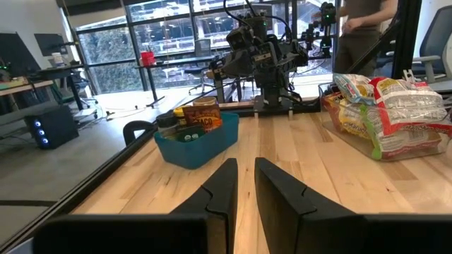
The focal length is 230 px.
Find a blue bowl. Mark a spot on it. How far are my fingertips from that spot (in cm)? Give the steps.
Where the fingertips would meet: at (248, 169), depth ≈ 11.0 cm
Blue bowl: at (188, 154), depth ≈ 46.8 cm
Ahead = object depth − fingertip depth = 46.8 − 11.0 = 35.8 cm
Right of the fingertips ≈ -8.9 cm
Down from the fingertips ≈ 3.3 cm
Straight-line distance = √(ahead² + right² + down²) = √(35.8² + (-8.9)² + 3.3²) = 37.0 cm
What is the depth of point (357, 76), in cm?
56.2
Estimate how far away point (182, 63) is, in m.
4.490
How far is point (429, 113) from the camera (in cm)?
39.4
